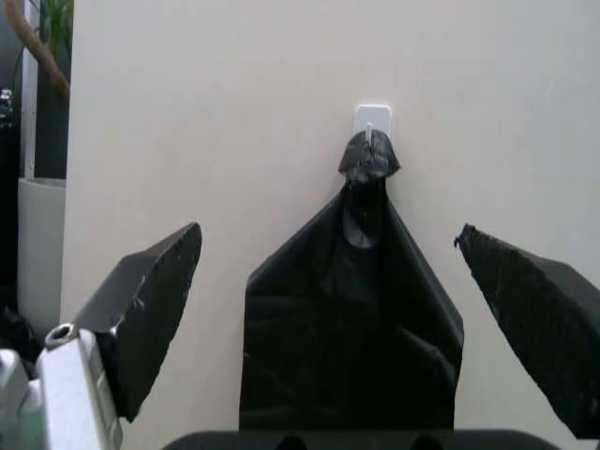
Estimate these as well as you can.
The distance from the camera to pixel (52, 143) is 1.11 metres.
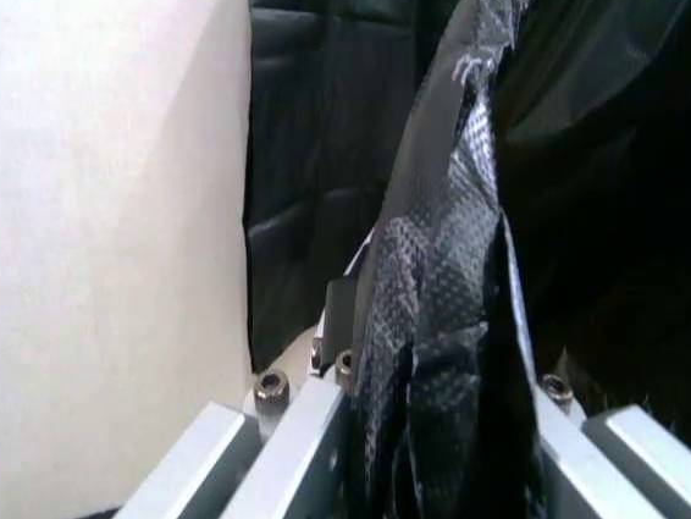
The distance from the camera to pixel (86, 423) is 0.39 metres.
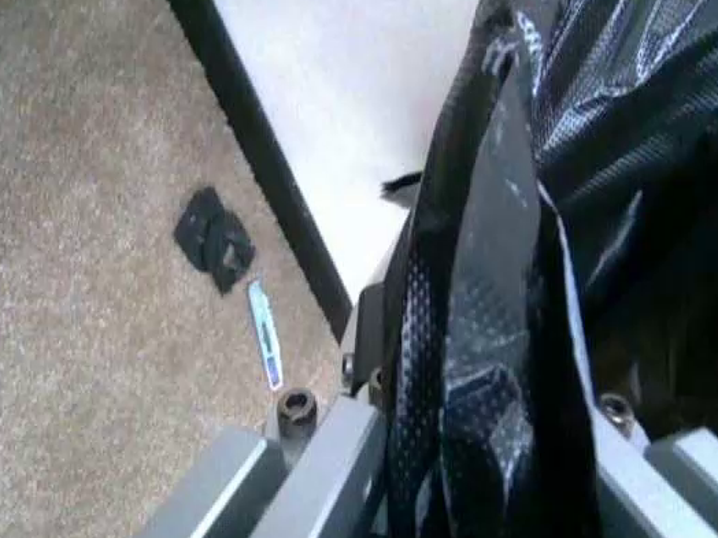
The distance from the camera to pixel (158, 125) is 0.42 metres.
